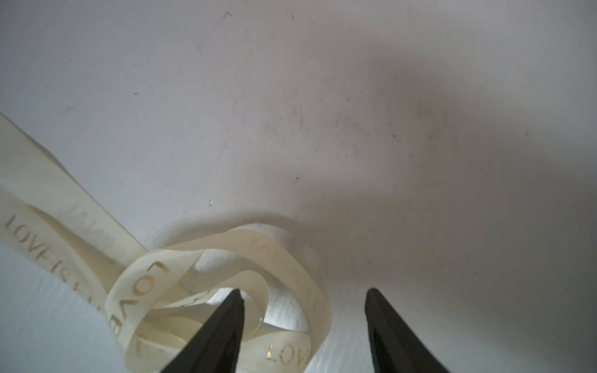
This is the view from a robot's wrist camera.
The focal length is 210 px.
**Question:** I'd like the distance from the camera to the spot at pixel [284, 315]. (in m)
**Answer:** 0.126

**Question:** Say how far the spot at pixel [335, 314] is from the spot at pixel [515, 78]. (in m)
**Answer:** 0.196

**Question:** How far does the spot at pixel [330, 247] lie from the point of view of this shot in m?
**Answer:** 0.130

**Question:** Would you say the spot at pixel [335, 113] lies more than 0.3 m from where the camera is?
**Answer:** no

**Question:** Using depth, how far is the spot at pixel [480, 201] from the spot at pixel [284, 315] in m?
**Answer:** 0.146

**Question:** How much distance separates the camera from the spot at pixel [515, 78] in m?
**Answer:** 0.148

